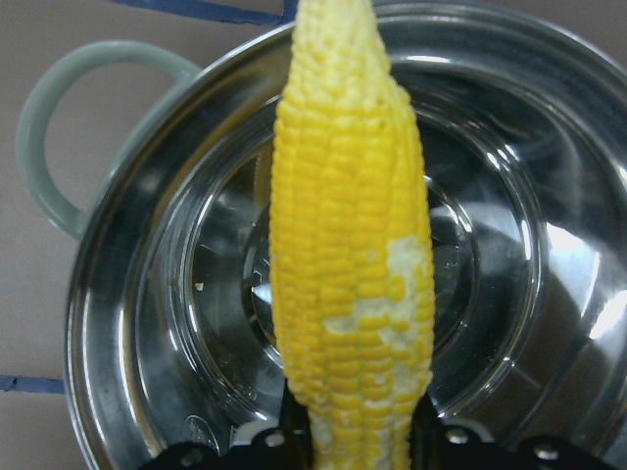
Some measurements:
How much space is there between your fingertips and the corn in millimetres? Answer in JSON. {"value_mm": 73}
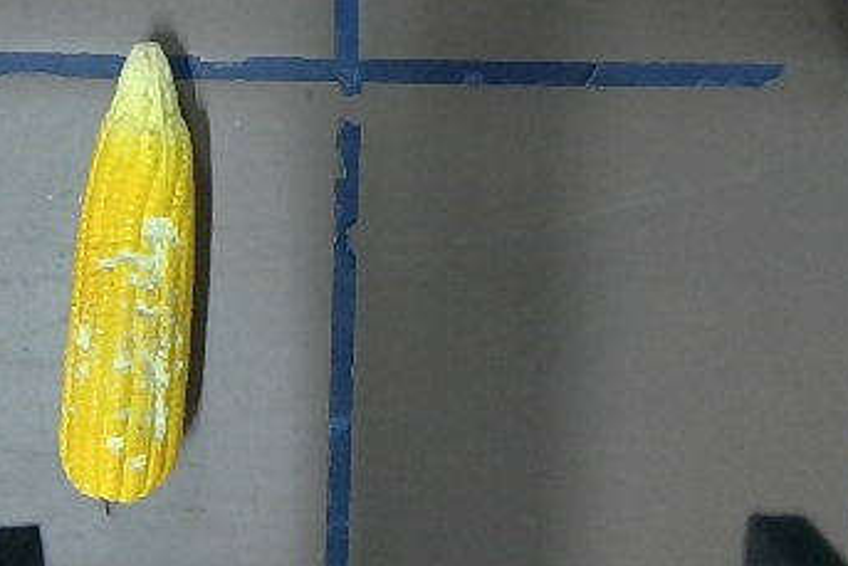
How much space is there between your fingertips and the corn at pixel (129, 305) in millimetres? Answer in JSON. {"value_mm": 295}
